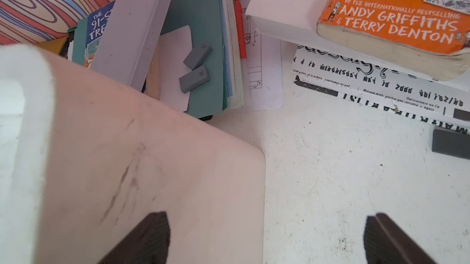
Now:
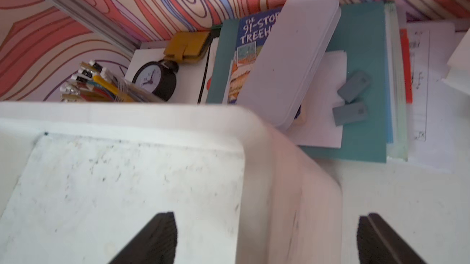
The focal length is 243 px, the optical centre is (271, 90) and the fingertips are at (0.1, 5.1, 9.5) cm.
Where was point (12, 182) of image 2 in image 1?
out of view
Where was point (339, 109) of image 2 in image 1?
[184, 77]
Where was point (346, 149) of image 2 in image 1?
[192, 110]
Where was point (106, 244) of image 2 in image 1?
out of view
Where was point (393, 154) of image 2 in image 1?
[232, 105]
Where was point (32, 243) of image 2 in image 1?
out of view
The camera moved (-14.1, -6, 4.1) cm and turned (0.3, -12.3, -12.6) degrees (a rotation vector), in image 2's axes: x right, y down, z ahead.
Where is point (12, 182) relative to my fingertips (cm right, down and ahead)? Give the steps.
Same point in image 1: out of view, so can't triangulate
Depth ≈ 22.0 cm
Right of the camera ≈ -23.5 cm
Down from the camera ≈ 7.8 cm
Offset = (right, down, depth) - fingertips = (-23.5, 7.8, 22.0) - (0.1, 5.1, 9.5) = (-23.6, 2.7, 12.5) cm
Between the fingers? no
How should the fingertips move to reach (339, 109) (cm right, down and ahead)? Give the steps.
Same point in image 1: (184, 77)
Lens distortion: small
With the camera's turn undone = (184, 77) rotated by (-0.3, 12.3, 12.6) degrees = (244, 67)
Shift in x = 244 - 339 = -95 px
Pixels from centre = 244 - 271 = -27 px
Depth = (focal length · move right - pixels from centre · move ahead) / shift = (243 · (-14.1) - (-27) · 4.1) / (-95) = (-3426.3 - (-110.7)) / (-95) = -3315.6 / (-95) = 34.9 cm
Right of the camera = (x - centre x) · depth / focal length = (339 - 271) · 34.9 / 243 = 9.8 cm
Down from the camera = (y - centre y) · depth / focal length = (109 - 90) · 34.9 / 243 = 2.7 cm
Offset = (right, down, depth) - fingertips = (9.8, 2.7, 34.9) - (0.1, 5.1, 9.5) = (9.7, -2.4, 25.4) cm
Between the fingers? no
